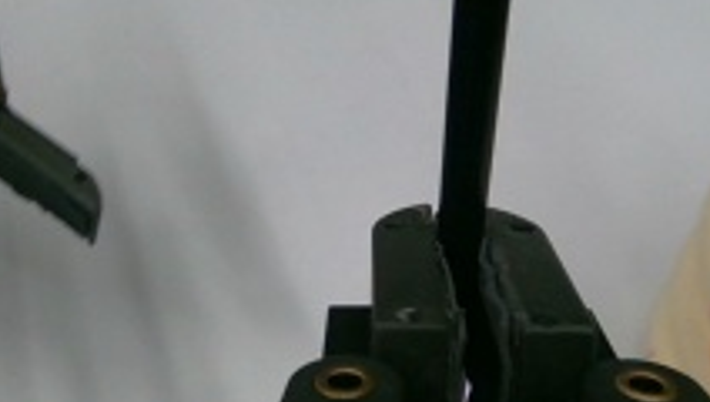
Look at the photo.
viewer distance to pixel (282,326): 28.1 centimetres
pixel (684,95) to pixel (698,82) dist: 1.0 centimetres
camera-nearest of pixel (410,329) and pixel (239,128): pixel (410,329)
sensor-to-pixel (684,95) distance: 31.4 centimetres
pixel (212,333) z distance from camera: 28.3 centimetres
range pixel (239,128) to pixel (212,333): 10.2 centimetres
